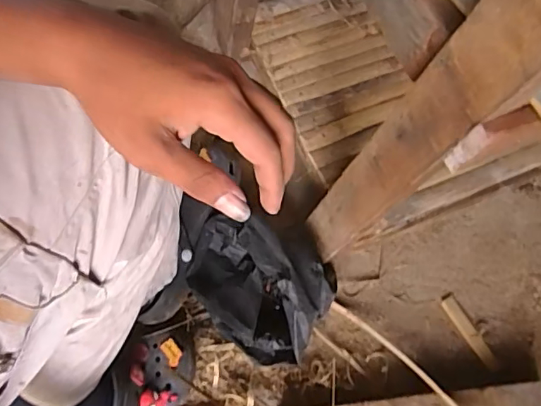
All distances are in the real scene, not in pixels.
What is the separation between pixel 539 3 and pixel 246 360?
546mm

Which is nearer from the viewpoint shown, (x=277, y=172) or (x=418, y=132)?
(x=277, y=172)

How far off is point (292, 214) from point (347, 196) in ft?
0.554

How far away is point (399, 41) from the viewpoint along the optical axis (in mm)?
413

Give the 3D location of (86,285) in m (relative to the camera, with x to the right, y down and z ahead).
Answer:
(-0.125, 0.054, 0.338)

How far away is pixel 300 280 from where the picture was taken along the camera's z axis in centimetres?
61.7

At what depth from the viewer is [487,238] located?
78.2 cm

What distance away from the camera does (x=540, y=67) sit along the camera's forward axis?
11.53 inches

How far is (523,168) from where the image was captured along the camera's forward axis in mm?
753

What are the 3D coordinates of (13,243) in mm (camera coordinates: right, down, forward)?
(-148, 22, 281)

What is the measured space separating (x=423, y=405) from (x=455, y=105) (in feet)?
1.416

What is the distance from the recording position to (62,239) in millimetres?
304

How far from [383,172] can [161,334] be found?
36.0 centimetres

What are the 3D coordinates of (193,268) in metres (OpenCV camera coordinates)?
(-0.102, 0.081, 0.658)

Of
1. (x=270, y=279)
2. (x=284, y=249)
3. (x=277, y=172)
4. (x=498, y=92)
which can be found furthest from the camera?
(x=270, y=279)

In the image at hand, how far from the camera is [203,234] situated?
669 millimetres

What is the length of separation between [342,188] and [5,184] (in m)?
0.380

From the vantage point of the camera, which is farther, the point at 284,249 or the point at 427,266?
the point at 427,266

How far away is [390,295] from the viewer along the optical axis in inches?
28.93

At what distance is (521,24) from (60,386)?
1.503 feet

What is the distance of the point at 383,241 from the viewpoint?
2.474 feet

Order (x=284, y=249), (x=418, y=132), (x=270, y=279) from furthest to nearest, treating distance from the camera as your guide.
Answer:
1. (x=270, y=279)
2. (x=284, y=249)
3. (x=418, y=132)

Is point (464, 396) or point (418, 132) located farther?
point (464, 396)
